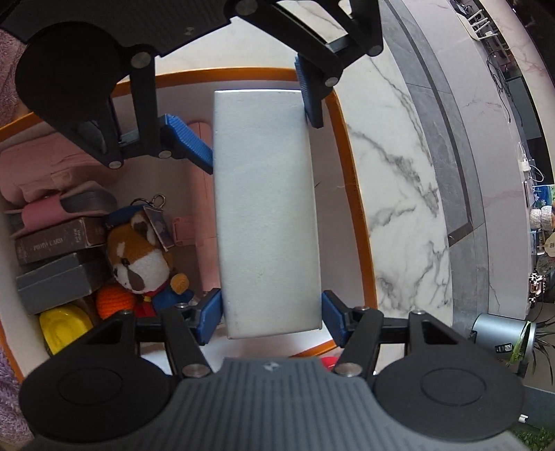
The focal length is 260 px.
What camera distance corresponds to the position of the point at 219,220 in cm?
12.1

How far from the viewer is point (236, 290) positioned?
0.391 feet

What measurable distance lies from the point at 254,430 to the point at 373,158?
1.129ft

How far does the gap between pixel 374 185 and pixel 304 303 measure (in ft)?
0.821

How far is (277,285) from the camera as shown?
0.121 m

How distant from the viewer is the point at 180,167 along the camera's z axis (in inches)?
8.30

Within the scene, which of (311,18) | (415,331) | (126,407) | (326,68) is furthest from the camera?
(311,18)

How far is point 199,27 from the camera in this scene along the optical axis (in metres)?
0.077

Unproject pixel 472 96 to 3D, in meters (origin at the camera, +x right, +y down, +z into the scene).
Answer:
(1.076, -0.752, 0.939)

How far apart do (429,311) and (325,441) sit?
0.425 m

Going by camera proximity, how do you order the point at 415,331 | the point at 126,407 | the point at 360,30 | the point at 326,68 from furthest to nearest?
the point at 326,68 > the point at 360,30 > the point at 415,331 > the point at 126,407

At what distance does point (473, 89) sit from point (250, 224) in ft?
5.126

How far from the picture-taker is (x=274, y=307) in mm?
121

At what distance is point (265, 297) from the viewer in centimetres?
12.0

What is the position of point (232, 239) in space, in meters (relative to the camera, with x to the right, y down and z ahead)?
(-0.020, 0.002, 0.120)

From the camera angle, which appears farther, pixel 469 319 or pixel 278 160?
pixel 469 319

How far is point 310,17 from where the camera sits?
0.296m

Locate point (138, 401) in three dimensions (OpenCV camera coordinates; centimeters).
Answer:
(-2.9, 3.6, 4.1)

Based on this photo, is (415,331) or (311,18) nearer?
(415,331)

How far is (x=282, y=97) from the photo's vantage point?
0.126m

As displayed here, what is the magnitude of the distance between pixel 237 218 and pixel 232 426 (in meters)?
0.095

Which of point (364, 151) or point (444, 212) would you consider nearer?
point (364, 151)

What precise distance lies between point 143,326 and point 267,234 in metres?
0.069
